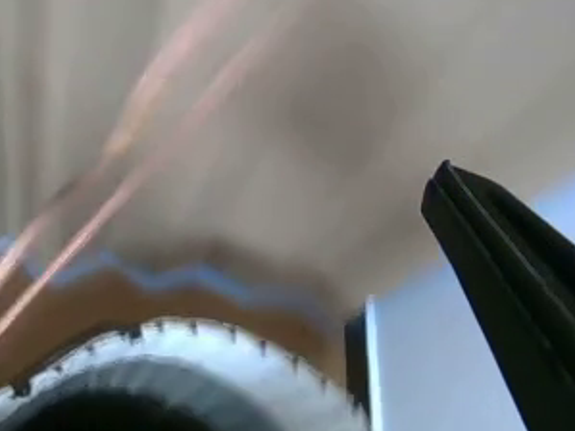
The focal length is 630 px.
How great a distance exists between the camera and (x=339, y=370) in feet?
3.986

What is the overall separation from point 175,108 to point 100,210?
0.881 feet

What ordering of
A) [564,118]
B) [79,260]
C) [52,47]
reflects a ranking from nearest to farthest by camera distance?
[52,47], [564,118], [79,260]

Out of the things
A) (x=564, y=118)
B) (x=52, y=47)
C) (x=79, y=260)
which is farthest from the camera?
(x=79, y=260)

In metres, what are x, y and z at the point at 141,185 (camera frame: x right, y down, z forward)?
(-0.200, -0.041, 0.844)

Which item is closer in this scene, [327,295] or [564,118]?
[564,118]

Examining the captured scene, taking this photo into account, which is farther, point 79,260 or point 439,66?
point 79,260

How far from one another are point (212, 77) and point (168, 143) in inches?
5.45

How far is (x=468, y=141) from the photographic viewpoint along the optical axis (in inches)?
31.12

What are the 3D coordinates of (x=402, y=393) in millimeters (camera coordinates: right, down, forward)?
(188, 301, 1122)

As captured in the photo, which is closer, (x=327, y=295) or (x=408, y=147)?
(x=408, y=147)

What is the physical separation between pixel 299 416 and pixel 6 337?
1.701 feet

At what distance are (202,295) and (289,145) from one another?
48.4 cm

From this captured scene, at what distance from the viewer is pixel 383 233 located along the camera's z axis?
99.8 centimetres

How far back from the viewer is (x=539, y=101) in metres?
0.719

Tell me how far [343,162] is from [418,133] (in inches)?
3.86

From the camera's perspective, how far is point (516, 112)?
2.435ft

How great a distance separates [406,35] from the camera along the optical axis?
61.4 centimetres

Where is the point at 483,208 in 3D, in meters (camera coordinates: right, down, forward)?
(0.052, -0.002, 0.184)

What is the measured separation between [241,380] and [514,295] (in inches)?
27.26

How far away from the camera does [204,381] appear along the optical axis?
2.788 ft

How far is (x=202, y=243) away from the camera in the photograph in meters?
1.021

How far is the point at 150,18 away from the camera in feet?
1.829
